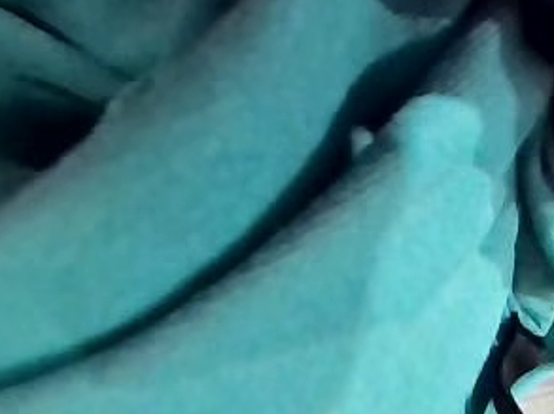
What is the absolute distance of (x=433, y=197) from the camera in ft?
0.223

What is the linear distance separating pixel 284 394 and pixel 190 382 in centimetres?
1.4

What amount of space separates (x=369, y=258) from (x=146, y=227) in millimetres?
31

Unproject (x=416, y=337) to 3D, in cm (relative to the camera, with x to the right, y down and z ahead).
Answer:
(1.9, 1.7, 7.7)

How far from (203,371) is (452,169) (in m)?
0.047

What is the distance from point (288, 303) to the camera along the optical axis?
8.3cm

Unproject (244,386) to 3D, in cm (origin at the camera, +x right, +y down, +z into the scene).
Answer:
(-0.4, 2.5, 8.9)

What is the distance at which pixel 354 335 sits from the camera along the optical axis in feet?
0.257

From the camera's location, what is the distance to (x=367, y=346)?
78 millimetres

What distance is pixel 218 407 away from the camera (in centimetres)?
9.2

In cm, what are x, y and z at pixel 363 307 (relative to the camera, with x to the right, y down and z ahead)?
(1.2, 1.3, 7.8)

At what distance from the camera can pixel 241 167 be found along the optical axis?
0.082m

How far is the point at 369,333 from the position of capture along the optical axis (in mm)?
78

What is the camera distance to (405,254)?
0.074 metres

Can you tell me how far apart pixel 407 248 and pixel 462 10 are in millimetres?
31

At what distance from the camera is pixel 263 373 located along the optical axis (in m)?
0.087
